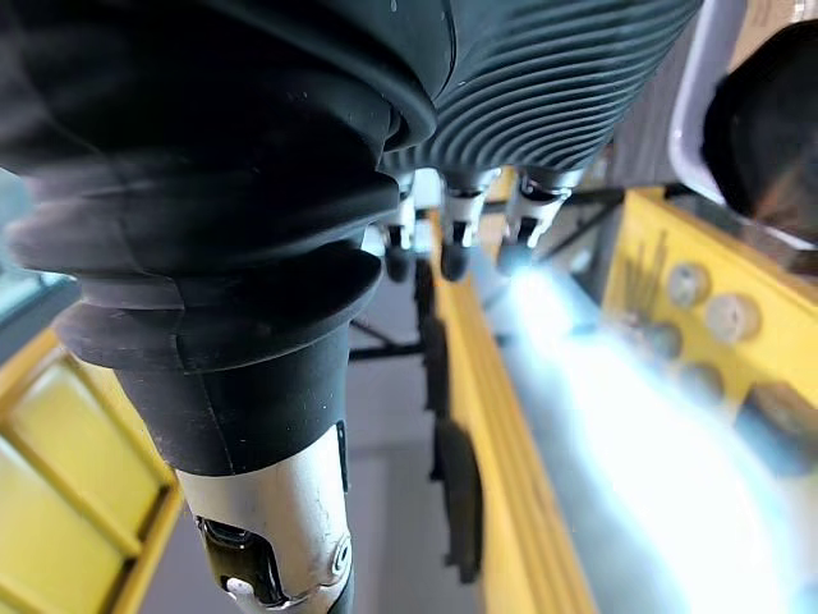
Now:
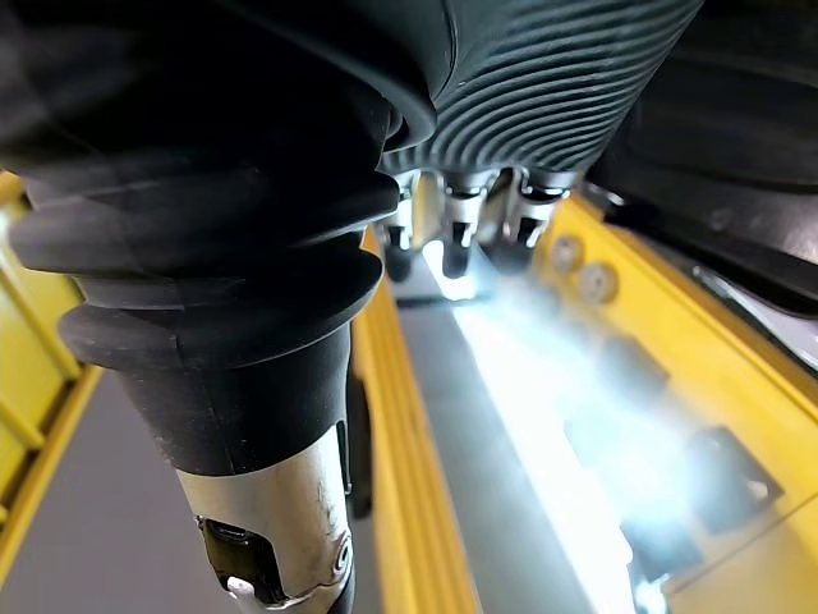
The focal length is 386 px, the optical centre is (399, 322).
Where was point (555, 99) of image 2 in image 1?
on the gripper
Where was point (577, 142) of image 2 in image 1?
on the gripper
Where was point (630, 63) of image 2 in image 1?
on the gripper
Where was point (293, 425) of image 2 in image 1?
on the gripper
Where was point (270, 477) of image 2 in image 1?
on the gripper
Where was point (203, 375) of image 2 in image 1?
on the gripper
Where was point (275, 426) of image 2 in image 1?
on the gripper
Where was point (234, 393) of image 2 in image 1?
on the gripper
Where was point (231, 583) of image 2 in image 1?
on the gripper
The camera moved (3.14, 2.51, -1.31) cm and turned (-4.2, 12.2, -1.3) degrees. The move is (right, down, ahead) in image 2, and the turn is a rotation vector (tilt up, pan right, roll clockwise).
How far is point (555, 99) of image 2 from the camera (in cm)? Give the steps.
Same point in image 1: it moves with the camera, so can't triangulate
Depth ≈ 9.2 cm
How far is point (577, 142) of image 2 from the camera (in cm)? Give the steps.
Same point in image 1: it moves with the camera, so can't triangulate
Depth ≈ 11.1 cm
